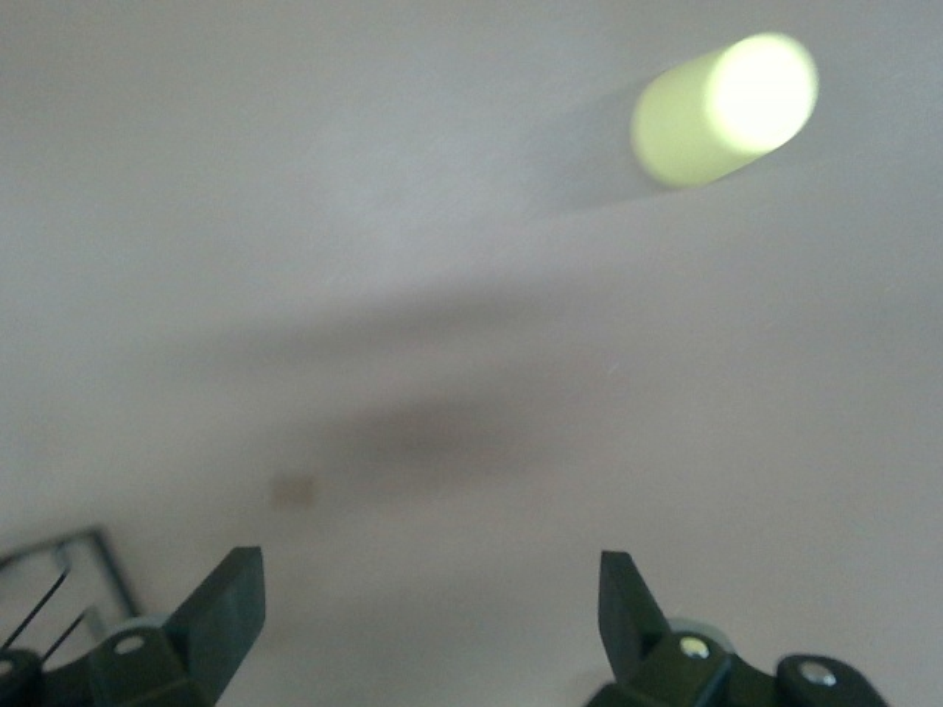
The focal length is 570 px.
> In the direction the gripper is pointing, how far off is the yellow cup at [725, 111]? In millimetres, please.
144 mm
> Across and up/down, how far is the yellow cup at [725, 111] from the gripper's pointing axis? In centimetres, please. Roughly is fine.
Right 14 cm, then up 17 cm
